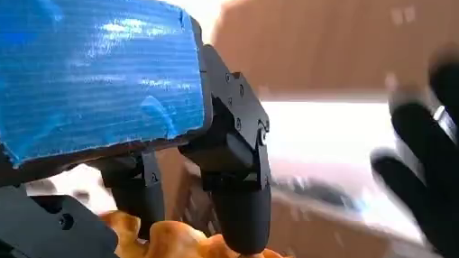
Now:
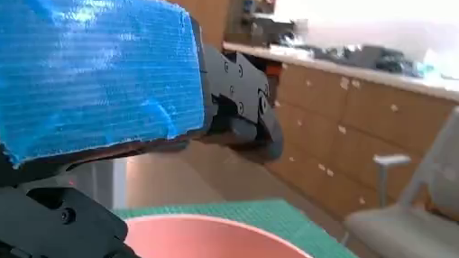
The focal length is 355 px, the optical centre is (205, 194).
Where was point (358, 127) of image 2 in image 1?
[307, 254]
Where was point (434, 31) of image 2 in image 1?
[367, 176]
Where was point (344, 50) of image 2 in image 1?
[294, 182]
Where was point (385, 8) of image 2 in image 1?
[327, 152]
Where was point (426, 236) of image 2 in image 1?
out of view
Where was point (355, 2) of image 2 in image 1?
[302, 144]
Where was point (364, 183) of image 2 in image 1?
out of view
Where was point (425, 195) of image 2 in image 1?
out of view
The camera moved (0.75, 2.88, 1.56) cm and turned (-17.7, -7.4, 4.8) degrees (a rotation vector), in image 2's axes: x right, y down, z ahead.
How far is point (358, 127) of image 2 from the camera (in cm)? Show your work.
In image 1: (307, 254)
Lens distortion: small
Without the rotation = (307, 254) rotated by (17.7, 7.4, -4.8) degrees = (359, 132)
Parallax in y = 132 - 127 = 5 px, too small to triangulate
Estimated depth ≈ 184.7 cm
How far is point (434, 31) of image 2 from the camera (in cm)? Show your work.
In image 1: (367, 176)
Lens distortion: small
Without the rotation = (367, 176) rotated by (17.7, 7.4, -4.8) degrees = (434, 36)
Parallax in y = 36 - 31 = 5 px, too small to triangulate
Estimated depth ≈ 178.6 cm
